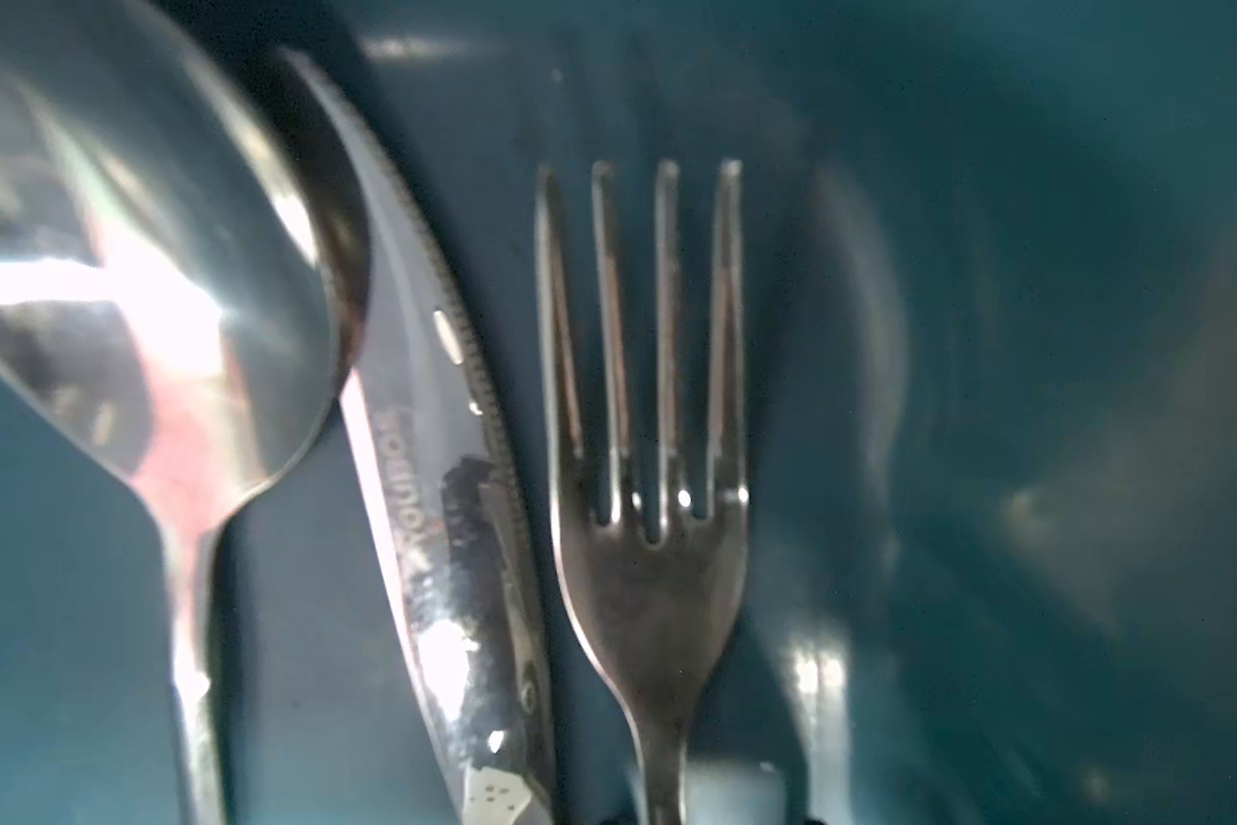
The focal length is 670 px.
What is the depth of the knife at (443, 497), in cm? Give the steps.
Actual size ≈ 1.8 cm
Endpoints: (368, 516), (517, 479)
Apparent size = √((517 − 368)² + (516 − 479)²) = 154 px
Depth = focal length × actual size ÷ apparent size = 670 × 1.8 ÷ 154 = 7.8 cm
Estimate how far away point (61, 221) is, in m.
0.062
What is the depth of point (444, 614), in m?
0.079
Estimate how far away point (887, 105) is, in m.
0.068
